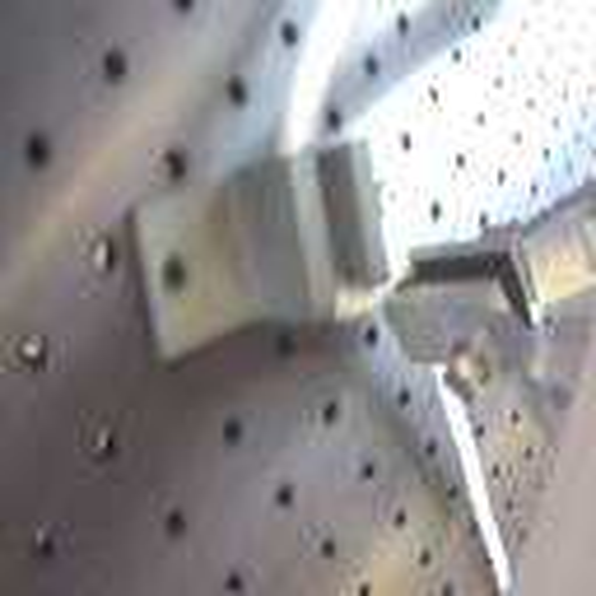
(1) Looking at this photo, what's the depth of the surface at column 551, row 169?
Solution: about 0.244 metres
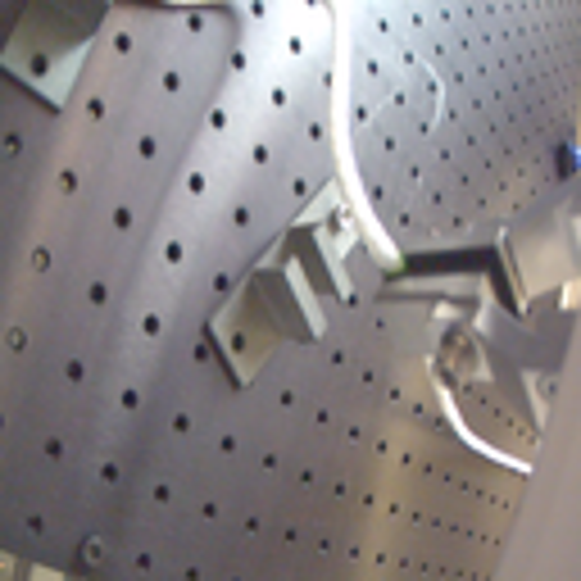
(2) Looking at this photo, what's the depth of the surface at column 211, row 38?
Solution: about 0.198 metres
